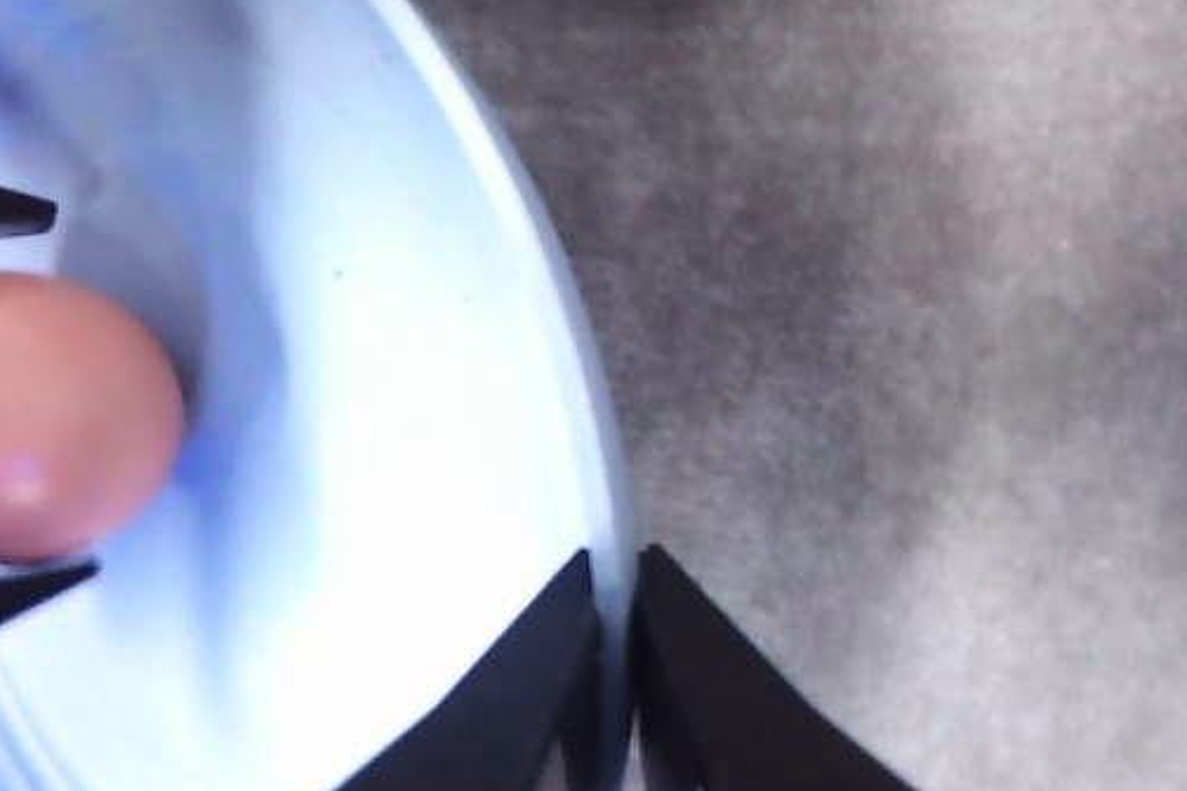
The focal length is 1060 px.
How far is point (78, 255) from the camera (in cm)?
18.0
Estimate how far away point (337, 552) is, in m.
0.159
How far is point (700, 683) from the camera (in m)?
0.089
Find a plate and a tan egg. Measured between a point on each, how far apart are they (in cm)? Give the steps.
Plate: at (111, 20), depth ≈ 15.6 cm
Tan egg: at (12, 408), depth ≈ 14.8 cm
Offset in the image plane ≈ 5.7 cm
Depth offset = 15.6 − 14.8 = 0.8 cm
Distance = √(offset in the image plane² + depth offset²) = √(5.7² + 0.8²) = 5.8 cm
